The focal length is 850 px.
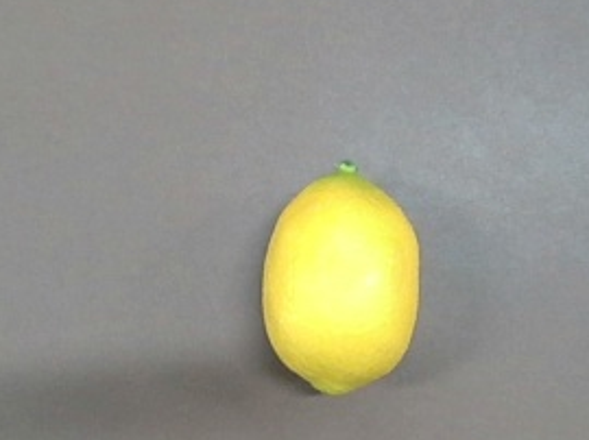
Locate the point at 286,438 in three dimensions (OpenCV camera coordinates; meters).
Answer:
(-0.003, 0.098, 0.370)

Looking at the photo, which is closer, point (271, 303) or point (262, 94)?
point (271, 303)

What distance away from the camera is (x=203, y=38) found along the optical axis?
38.1cm

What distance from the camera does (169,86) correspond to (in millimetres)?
381

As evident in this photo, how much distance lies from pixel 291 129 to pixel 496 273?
0.110 meters

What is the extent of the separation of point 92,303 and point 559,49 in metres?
0.234

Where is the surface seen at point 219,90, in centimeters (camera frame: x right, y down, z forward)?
(-3.3, -5.6, 37.9)

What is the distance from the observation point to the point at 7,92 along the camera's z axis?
0.386 metres

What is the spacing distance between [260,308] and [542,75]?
0.525 ft

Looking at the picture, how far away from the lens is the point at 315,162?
375mm

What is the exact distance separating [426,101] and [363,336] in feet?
0.377

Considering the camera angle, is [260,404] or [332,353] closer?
[332,353]

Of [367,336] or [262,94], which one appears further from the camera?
[262,94]

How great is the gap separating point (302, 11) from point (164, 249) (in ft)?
0.396

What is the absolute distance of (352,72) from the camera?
375 mm

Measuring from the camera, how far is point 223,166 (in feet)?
1.239

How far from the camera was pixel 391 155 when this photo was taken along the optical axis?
373 millimetres

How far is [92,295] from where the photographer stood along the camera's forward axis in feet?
1.244

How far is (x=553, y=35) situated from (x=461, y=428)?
0.177m

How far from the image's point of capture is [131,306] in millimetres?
378

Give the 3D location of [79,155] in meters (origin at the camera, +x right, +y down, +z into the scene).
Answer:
(-0.095, -0.028, 0.383)
